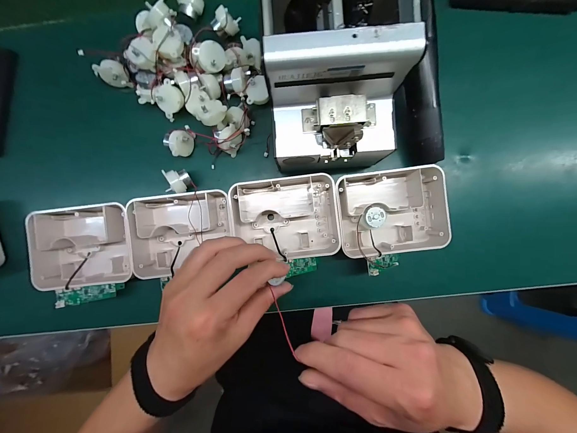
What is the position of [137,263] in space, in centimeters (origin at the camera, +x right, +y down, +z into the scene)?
(-18.5, 5.7, 29.8)

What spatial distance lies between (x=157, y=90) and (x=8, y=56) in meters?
0.241

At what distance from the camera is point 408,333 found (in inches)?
6.73

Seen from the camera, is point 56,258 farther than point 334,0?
Yes

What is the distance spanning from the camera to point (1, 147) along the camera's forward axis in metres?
0.345

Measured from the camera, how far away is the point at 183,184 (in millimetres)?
315

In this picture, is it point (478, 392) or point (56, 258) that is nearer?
point (478, 392)

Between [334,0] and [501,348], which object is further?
[501,348]

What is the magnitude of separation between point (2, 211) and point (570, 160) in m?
0.791

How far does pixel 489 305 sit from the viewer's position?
0.924 m

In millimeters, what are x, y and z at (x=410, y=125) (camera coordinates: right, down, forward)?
(148, -111, 295)

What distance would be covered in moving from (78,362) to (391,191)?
0.972 meters

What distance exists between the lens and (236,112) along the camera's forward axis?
0.302 m

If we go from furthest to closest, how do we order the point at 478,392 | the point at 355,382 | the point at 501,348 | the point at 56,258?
the point at 501,348, the point at 56,258, the point at 478,392, the point at 355,382

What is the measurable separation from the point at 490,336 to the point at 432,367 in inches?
43.16

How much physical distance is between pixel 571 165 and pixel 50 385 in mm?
1266

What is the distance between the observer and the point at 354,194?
0.335 meters

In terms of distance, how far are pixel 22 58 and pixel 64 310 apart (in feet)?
1.398

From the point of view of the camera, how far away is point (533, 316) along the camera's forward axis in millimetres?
802

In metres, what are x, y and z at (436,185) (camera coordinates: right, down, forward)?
(0.179, -0.038, 0.294)

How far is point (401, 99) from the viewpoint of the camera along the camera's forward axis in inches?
11.43

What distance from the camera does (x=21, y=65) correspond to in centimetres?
34.3

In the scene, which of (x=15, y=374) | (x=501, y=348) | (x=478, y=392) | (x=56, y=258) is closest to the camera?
(x=478, y=392)
